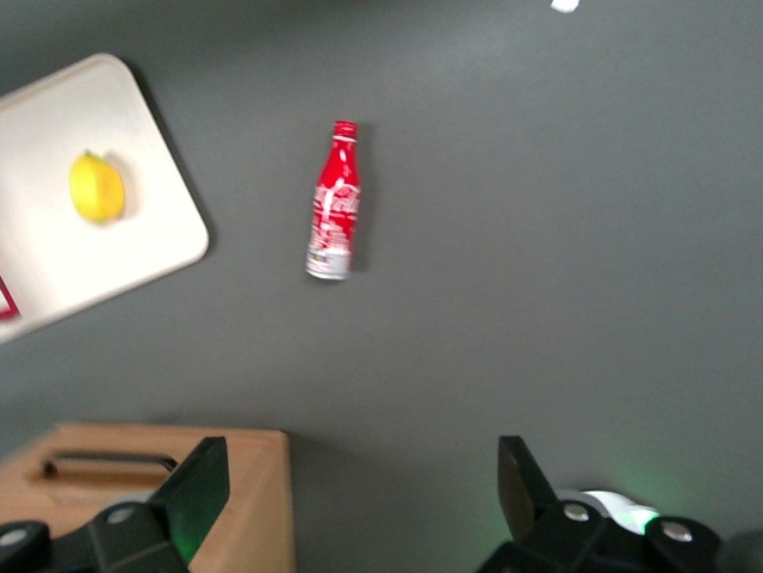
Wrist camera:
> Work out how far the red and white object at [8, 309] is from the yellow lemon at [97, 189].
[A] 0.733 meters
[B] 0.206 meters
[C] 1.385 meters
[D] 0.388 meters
B
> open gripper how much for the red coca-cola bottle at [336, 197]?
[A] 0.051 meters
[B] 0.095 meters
A
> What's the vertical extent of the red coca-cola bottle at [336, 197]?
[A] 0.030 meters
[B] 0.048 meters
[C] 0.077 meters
A
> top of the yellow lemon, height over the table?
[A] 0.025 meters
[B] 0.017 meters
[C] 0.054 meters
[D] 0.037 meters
D
